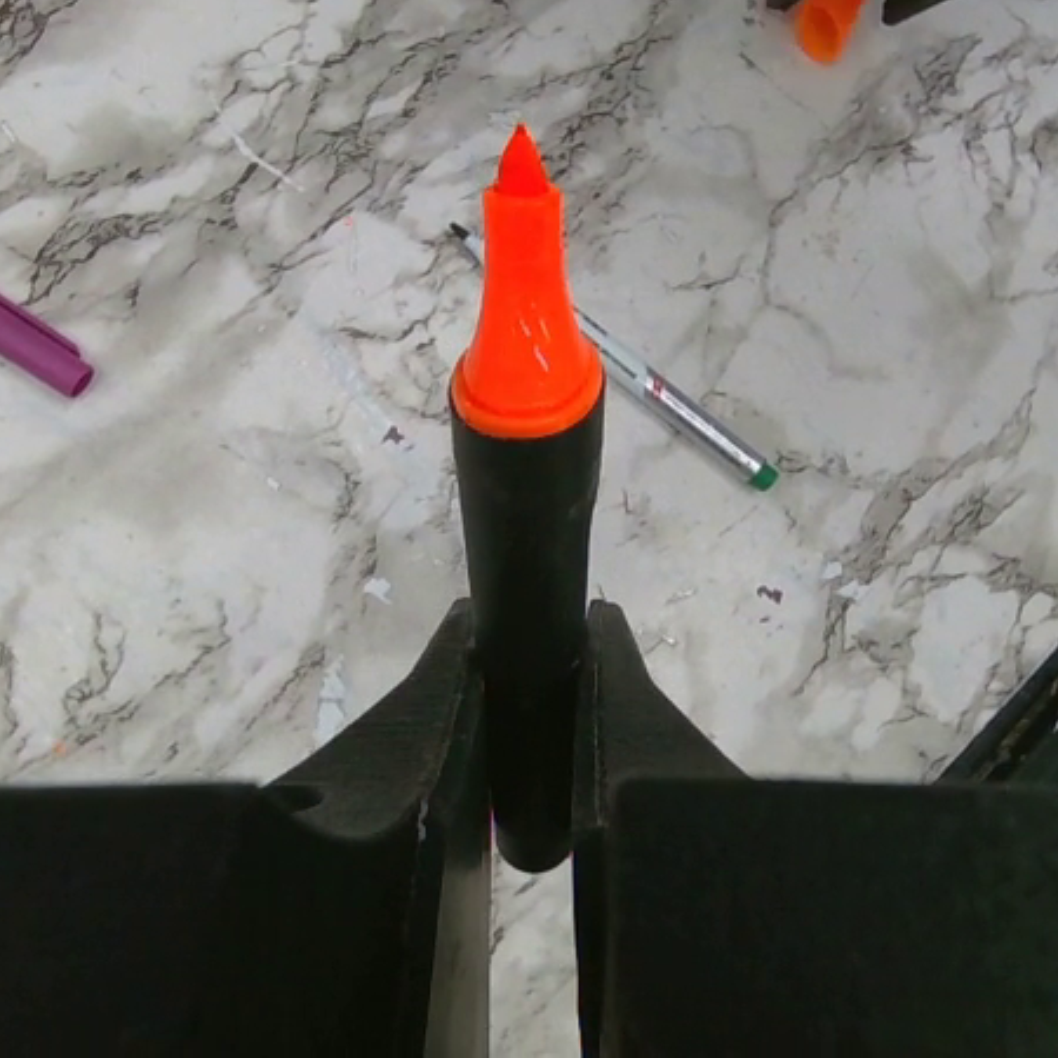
Using the grey pen at (628,370) as the baseline, is the orange marker at (527,377) farther from the camera or closer to it? -> closer
Would a finger opening of 3 cm be too small for the orange marker at (527,377)? -> no
